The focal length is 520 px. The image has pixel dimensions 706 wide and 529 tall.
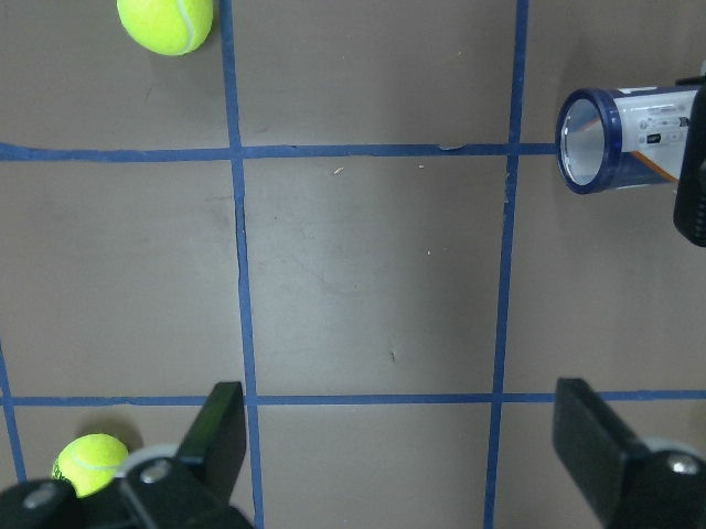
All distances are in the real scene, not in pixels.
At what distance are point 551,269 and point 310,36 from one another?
290mm

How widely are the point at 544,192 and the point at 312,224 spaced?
205mm

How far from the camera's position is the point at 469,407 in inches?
19.89

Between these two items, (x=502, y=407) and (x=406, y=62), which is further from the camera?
(x=502, y=407)

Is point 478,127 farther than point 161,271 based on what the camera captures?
No

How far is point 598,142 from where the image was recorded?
39.0 centimetres

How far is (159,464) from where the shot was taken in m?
0.100

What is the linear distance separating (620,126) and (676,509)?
1.087 feet

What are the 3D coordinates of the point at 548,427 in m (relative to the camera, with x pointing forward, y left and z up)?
(0.512, -0.185, -0.164)

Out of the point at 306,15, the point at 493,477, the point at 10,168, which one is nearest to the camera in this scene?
the point at 306,15

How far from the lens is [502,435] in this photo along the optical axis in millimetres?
514

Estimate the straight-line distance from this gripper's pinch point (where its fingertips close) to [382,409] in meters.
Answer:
0.362

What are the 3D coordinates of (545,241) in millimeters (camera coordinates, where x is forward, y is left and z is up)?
(463, -165, 19)

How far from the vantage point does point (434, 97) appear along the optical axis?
16.96 inches

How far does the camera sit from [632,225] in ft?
1.510

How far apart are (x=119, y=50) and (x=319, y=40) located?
0.163 metres

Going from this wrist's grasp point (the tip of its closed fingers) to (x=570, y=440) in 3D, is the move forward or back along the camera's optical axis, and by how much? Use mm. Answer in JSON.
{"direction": "back", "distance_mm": 27}

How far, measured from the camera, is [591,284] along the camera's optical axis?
474 millimetres

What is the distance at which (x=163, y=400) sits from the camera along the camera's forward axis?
0.501 meters

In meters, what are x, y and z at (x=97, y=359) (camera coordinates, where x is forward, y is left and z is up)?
(0.489, 0.251, -0.092)

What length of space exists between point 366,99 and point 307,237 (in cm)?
12.9

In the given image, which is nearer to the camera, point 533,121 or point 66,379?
point 533,121

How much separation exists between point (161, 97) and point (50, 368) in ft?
0.917

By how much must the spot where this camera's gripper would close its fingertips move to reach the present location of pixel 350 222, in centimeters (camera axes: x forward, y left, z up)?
(29.8, 2.2, 7.5)

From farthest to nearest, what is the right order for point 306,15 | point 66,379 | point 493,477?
point 493,477, point 66,379, point 306,15

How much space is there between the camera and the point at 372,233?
460mm

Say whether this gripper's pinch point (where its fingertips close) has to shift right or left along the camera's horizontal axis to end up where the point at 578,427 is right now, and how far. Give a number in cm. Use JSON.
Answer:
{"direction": "right", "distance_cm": 4.2}
